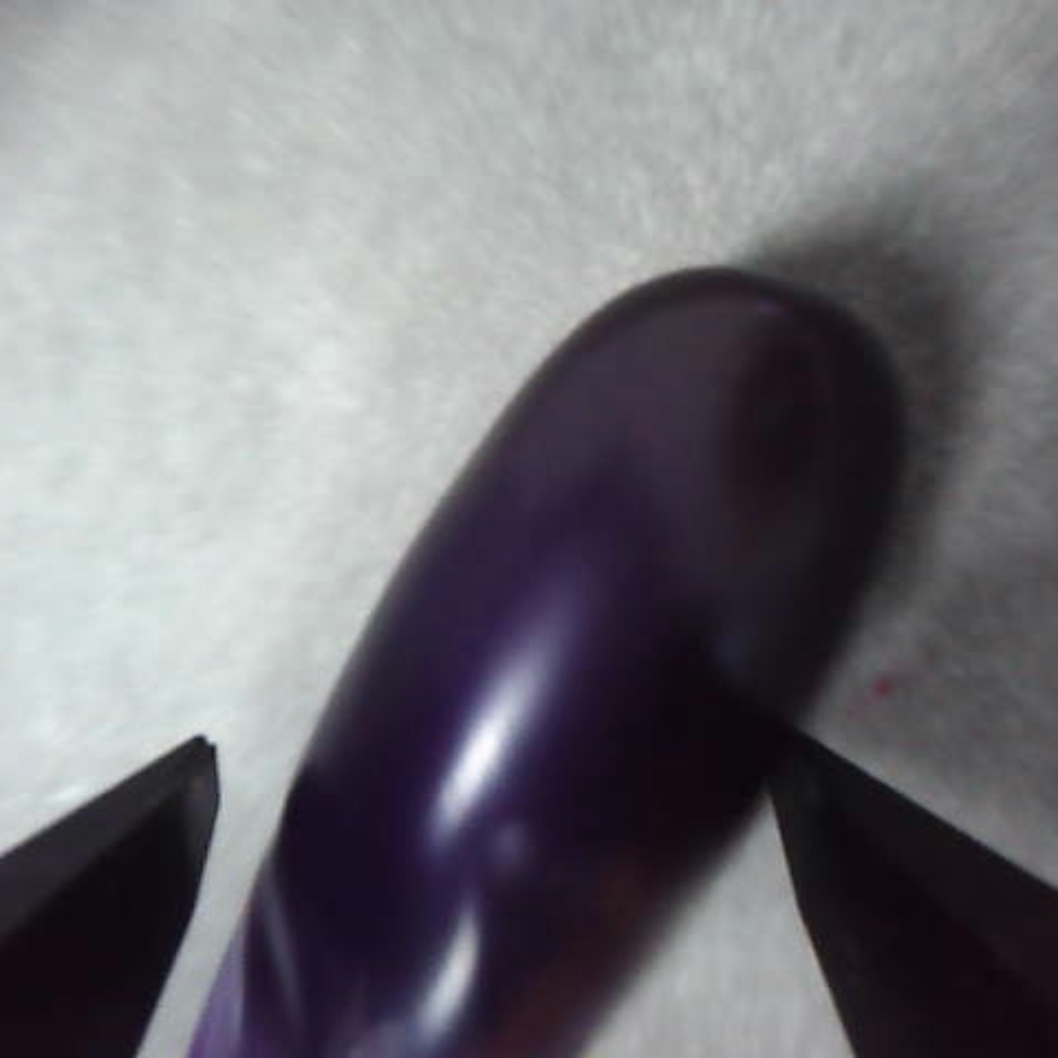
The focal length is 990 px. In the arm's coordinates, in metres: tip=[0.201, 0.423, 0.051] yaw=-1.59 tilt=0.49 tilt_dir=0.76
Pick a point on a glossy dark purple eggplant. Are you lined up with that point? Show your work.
Glossy dark purple eggplant: pixel (585, 706)
Going straight down, the gripper lands at: (501, 764)
Gap right in the image ≈ 0.016 m
Gap up in the image ≈ 0.013 m
Image right, in the arm's axes = (cos(yaw), sin(yaw)) = (cos(-1.59), sin(-1.59)) = (-0.019, -1.000)
Image up, in the arm's axes = (-sin(yaw), cos(yaw)) = (1.000, -0.019)
Move = gap right · image right + gap up · image up = 0.016 · (-0.019, -1.000) + 0.013 · (1.000, -0.019) = (0.013, -0.016) m
New position = tip + move = (0.201, 0.423) + (0.013, -0.016) = (0.214, 0.407) m
Length of the move = √(0.013² + (-0.016)²) = 0.021 m
Lined up (within 0.02 m)? 0.021 ≥ 0.02, so no
